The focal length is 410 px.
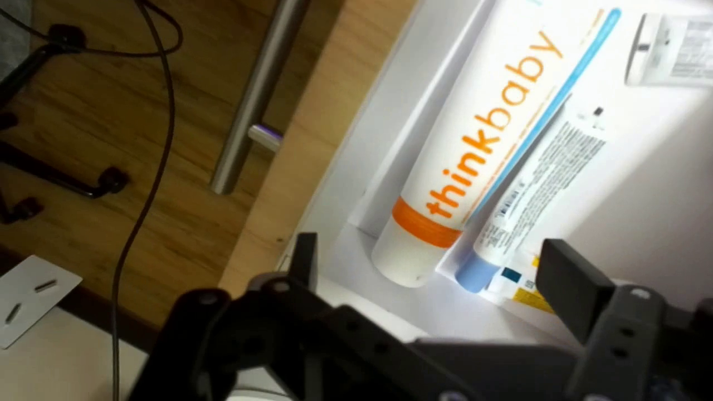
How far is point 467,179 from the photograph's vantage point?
0.19 metres

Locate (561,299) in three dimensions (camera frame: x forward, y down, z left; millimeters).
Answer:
(143, 34, -72)

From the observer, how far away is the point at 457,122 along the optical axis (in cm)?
18.2

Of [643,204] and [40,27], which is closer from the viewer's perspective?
[643,204]

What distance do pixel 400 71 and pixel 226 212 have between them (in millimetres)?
1081

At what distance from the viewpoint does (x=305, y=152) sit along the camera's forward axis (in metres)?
0.13

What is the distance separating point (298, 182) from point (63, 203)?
1.41m

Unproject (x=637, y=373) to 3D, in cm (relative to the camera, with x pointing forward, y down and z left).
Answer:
(7.6, 3.2, -5.2)

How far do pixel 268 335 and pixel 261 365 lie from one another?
10mm

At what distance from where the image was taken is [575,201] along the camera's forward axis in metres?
0.20

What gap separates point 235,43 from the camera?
933 mm

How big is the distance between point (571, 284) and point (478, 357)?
0.07 m

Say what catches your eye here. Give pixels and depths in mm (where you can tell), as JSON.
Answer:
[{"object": "blue-capped tube", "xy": [534, 184], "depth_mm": 198}, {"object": "white tube", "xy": [674, 50], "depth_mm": 165}, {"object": "pulled-out drawer", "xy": [312, 133], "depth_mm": 130}, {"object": "yellow-marked pack", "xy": [529, 293]}]

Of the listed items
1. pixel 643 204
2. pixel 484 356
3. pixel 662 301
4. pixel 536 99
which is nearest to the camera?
pixel 484 356

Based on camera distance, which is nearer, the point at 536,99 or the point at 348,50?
the point at 348,50

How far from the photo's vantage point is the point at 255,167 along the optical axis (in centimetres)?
107.0

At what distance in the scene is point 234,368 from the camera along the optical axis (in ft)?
0.37

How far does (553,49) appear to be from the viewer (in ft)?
0.55
